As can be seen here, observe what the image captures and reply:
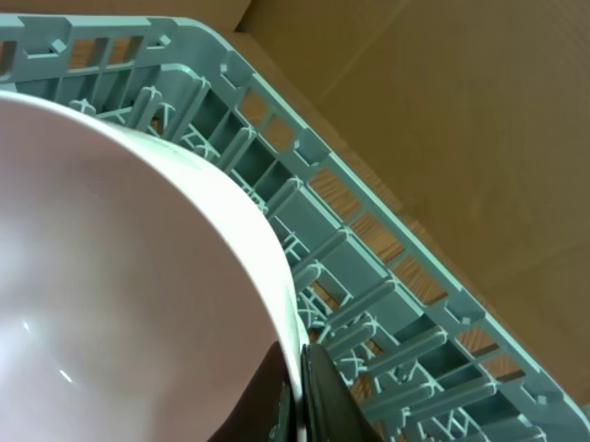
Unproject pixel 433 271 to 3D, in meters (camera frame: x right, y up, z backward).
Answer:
(0.116, -0.043, -0.334)

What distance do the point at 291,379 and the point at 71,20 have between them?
264 mm

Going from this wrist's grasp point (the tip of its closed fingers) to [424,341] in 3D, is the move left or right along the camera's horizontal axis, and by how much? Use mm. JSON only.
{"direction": "right", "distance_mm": 99}

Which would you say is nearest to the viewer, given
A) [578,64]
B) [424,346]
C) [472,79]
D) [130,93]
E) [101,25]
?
[101,25]

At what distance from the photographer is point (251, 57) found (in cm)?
60.3

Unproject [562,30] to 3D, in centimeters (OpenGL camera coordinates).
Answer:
(30.3, 21.7, -44.5)

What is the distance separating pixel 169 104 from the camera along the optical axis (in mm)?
367

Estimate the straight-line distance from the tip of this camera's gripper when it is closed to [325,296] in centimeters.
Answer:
29.1

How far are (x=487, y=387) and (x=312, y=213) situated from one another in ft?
0.63

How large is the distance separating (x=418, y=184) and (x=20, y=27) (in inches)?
19.54

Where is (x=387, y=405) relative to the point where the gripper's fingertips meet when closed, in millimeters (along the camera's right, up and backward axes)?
(65, -96, -185)

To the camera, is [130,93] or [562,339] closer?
[130,93]

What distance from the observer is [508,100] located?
1.615ft

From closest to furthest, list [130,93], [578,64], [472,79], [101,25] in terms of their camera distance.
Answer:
[101,25], [130,93], [578,64], [472,79]

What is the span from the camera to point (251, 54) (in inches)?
23.85

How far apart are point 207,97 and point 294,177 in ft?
0.36

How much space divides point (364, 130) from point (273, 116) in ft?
0.92

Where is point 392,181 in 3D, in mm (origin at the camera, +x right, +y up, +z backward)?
(147, 60, -599)

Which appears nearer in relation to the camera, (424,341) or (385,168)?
(424,341)

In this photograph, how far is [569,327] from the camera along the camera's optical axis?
53.9 centimetres

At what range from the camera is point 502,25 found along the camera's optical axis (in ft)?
1.55

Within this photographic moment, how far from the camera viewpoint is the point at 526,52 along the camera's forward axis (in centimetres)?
46.8

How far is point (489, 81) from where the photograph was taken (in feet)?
1.63

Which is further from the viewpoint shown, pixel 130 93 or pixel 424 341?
pixel 130 93

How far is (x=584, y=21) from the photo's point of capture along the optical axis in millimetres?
433

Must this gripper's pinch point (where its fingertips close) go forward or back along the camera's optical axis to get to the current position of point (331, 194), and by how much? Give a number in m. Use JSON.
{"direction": "forward", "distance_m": 0.262}

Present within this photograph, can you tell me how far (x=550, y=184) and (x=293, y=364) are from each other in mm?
537
